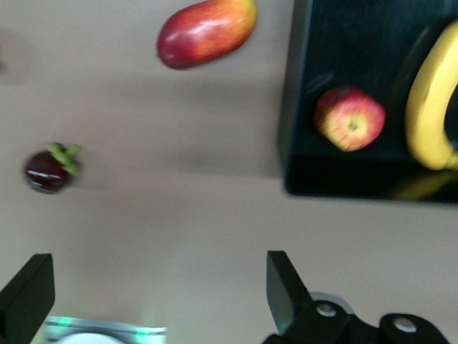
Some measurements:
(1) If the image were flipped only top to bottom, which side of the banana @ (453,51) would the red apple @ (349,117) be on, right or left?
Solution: Left
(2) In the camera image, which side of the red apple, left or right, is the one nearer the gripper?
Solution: Left
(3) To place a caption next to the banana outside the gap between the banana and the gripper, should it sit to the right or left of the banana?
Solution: Right
